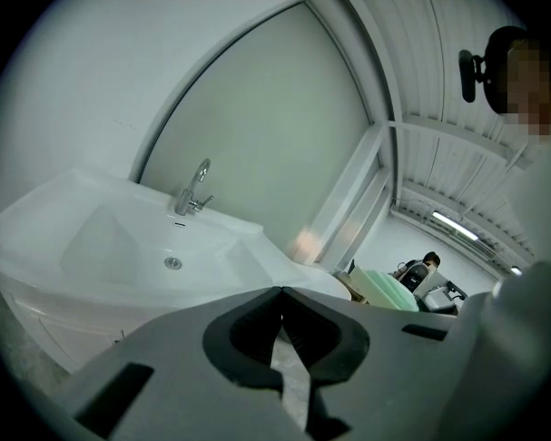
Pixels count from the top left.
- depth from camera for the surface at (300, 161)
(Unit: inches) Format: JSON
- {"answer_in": 40.1}
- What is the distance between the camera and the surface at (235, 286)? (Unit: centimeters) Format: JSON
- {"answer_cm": 51.8}
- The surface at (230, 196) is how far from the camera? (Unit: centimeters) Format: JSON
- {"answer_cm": 83.1}
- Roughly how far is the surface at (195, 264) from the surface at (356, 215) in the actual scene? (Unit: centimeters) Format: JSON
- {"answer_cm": 230.9}
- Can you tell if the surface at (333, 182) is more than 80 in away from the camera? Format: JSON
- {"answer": false}
